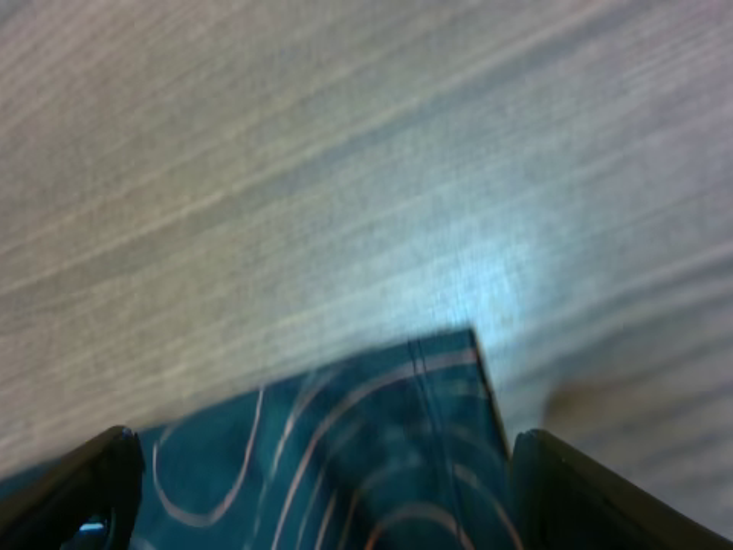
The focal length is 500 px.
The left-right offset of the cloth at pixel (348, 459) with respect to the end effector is 0.8 centimetres to the right.
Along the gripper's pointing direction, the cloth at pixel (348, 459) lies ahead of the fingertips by 5.4 centimetres.
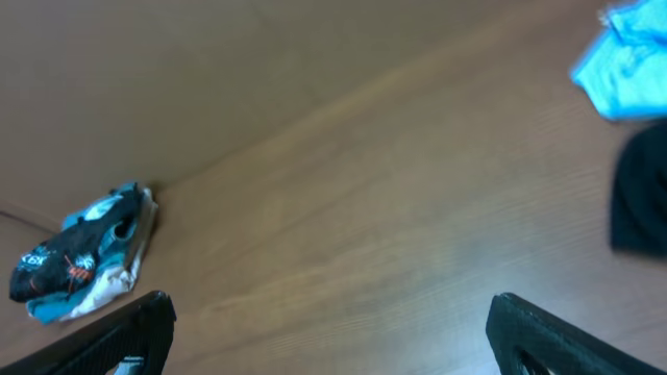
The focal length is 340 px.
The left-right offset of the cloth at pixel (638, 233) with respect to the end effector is 28.6 centimetres to the right.
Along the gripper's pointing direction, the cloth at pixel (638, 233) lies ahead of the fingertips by 19.7 centimetres.
